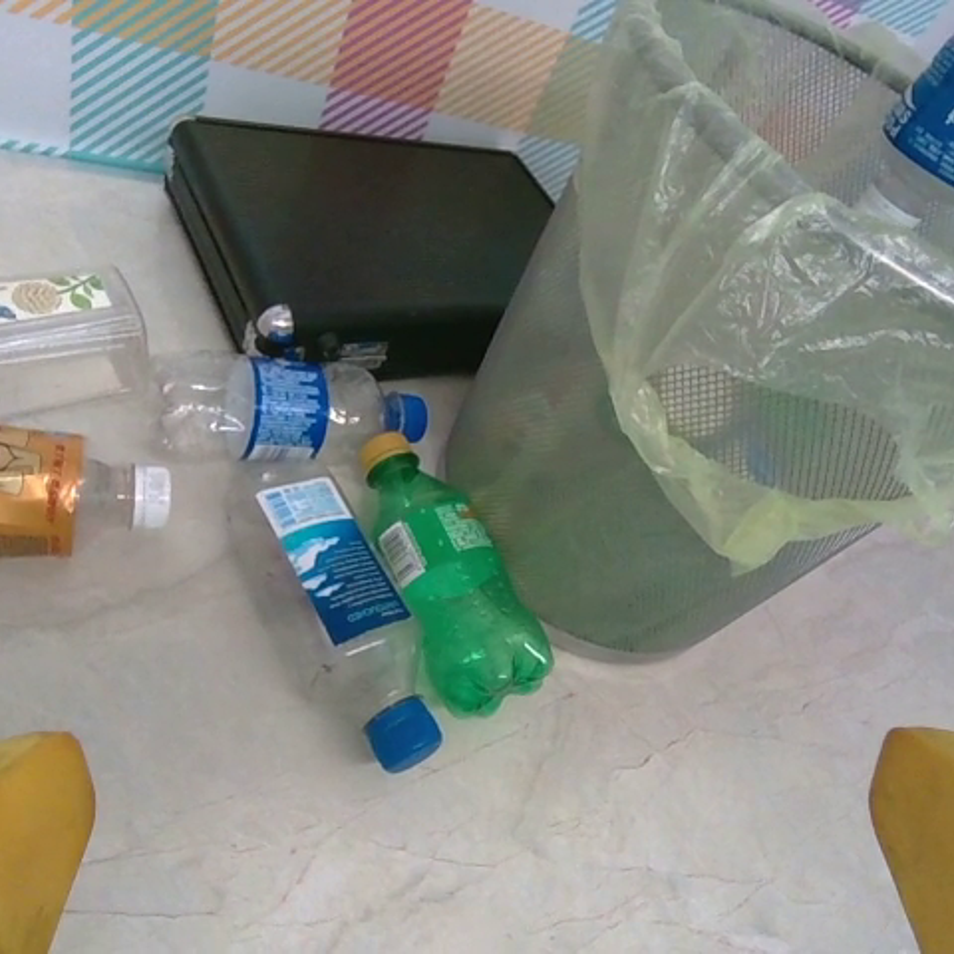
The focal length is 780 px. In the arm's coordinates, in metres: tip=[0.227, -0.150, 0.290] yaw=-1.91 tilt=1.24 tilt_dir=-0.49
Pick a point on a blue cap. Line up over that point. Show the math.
Blue cap: pixel (404, 736)
Going straight down, the gripper lands: below the image
Error right in the image ≈ 0.065 m
Error up in the image ≈ 0.113 m
Image right, in the arm's axes = (cos(yaw), sin(yaw)) = (cos(-1.91), sin(-1.91)) = (-0.333, -0.943)
Image up, in the arm's axes = (-sin(yaw), cos(yaw)) = (0.943, -0.333)
Move = error right * image right + error up * image up = 0.065 * (-0.333, -0.943) + 0.113 * (0.943, -0.333) = (0.085, -0.099) m
Target = tip + move = (0.227, -0.150) + (0.085, -0.099) = (0.312, -0.249) m
Length of the move = sqrt(0.085^2 + (-0.099)^2) = 0.130 m
Lined up before the move (within 0.02 m)? 0.130 >= 0.02, so no
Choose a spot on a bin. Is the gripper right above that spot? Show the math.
Bin: pixel (545, 499)
Going straight down, the gripper lands: below the image
Error right in the image ≈ 0.113 m
Error up in the image ≈ 0.221 m
Image right, in the arm's axes = (cos(yaw), sin(yaw)) = (cos(-1.91), sin(-1.91)) = (-0.333, -0.943)
Image up, in the arm's axes = (-sin(yaw), cos(yaw)) = (0.943, -0.333)
Move = error right * image right + error up * image up = 0.113 * (-0.333, -0.943) + 0.221 * (0.943, -0.333) = (0.171, -0.180) m
Target = tip + move = (0.227, -0.150) + (0.171, -0.180) = (0.398, -0.330) m
Length of the move = sqrt(0.171^2 + (-0.180)^2) = 0.248 m
Lined up (within 0.02 m)? 0.248 >= 0.02, so no
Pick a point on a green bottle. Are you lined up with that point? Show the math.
Green bottle: pixel (456, 585)
Going straight down, the gripper lands: below the image
Error right in the image ≈ 0.082 m
Error up in the image ≈ 0.189 m
Image right, in the arm's axes = (cos(yaw), sin(yaw)) = (cos(-1.91), sin(-1.91)) = (-0.333, -0.943)
Image up, in the arm's axes = (-sin(yaw), cos(yaw)) = (0.943, -0.333)
Move = error right * image right + error up * image up = 0.082 * (-0.333, -0.943) + 0.189 * (0.943, -0.333) = (0.151, -0.140) m
Target = tip + move = (0.227, -0.150) + (0.151, -0.140) = (0.378, -0.290) m
Length of the move = sqrt(0.151^2 + (-0.140)^2) = 0.206 m
Lined up (within 0.02 m)? 0.206 >= 0.02, so no
